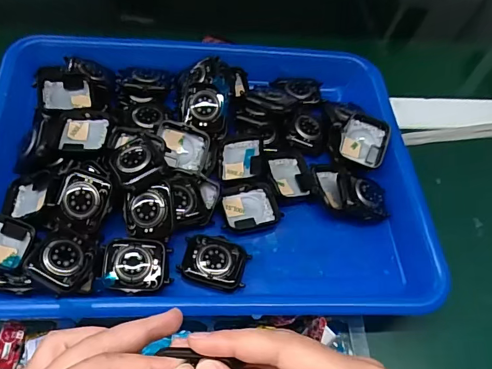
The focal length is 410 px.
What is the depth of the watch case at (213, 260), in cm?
28.8
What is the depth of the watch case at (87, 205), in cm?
28.2
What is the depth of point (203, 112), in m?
0.33
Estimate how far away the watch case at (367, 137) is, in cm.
33.7
